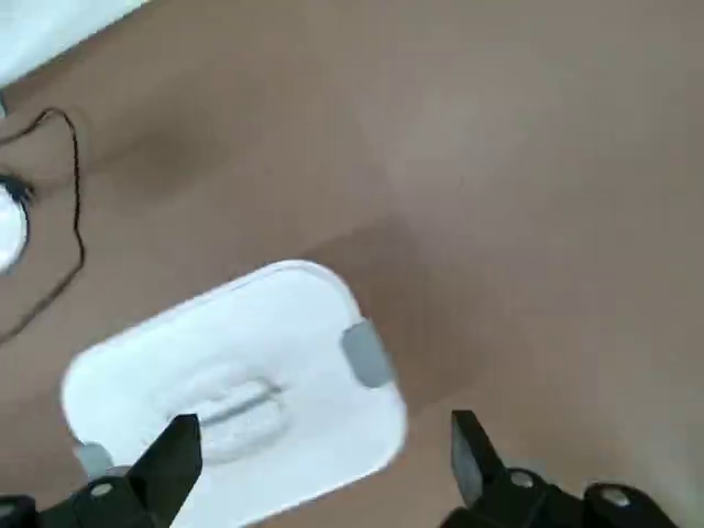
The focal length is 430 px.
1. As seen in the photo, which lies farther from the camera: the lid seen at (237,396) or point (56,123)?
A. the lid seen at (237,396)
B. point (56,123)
B.
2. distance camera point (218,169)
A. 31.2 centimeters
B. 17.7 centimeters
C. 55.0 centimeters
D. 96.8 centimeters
C.
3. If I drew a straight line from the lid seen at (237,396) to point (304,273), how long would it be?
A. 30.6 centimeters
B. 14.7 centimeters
B.
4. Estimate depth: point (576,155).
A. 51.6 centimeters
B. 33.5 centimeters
A.
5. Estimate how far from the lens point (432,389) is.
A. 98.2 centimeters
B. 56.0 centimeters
B.
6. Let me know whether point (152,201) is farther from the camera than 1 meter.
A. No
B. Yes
A.
